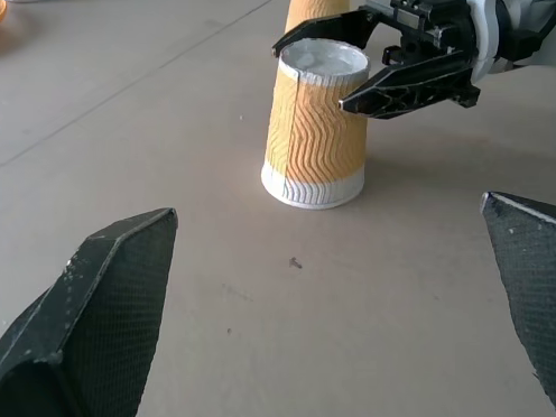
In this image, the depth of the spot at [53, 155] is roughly 32.1 cm.
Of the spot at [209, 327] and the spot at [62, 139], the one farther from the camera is the spot at [62, 139].
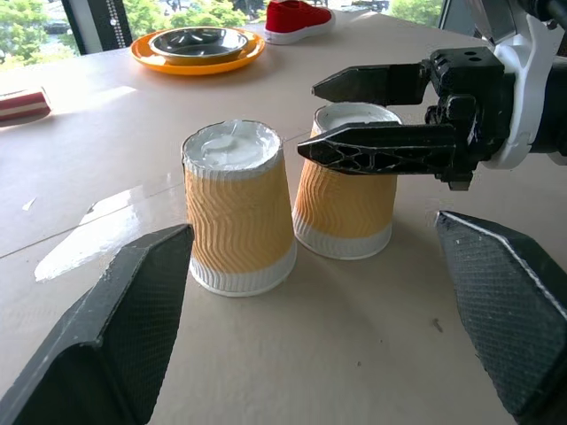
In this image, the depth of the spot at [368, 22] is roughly 73.7 cm.
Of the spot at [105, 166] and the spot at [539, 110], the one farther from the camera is the spot at [105, 166].
